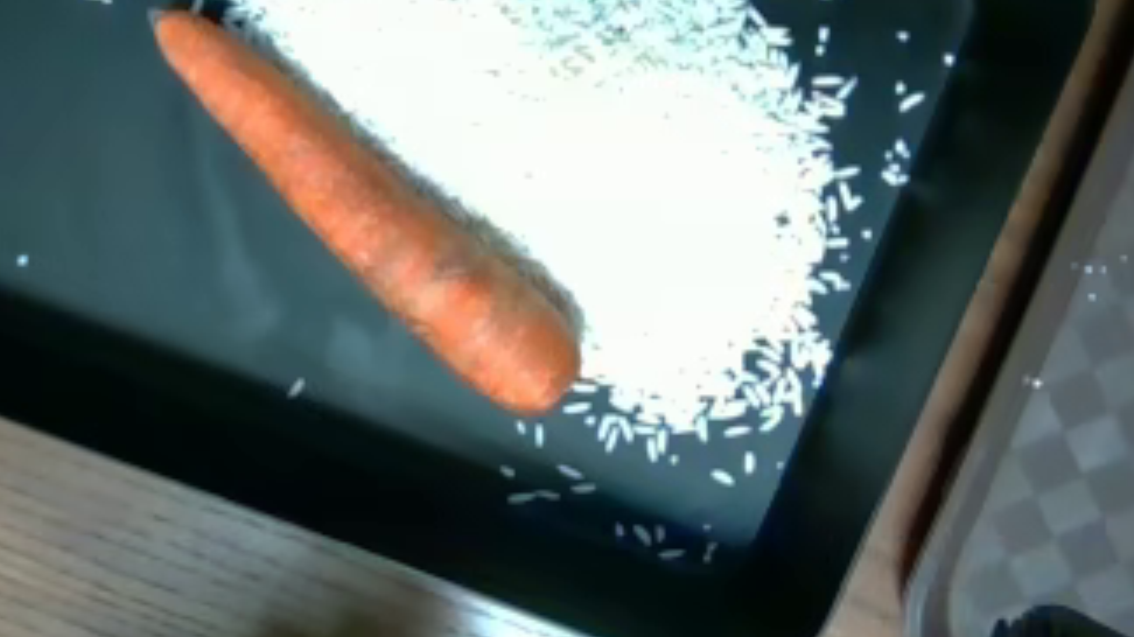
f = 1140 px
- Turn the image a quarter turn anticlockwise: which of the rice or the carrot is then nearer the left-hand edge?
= the rice
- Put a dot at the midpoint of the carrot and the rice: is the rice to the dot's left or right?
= right
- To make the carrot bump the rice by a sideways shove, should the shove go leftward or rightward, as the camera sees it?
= rightward
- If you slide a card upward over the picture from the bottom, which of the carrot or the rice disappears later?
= the rice
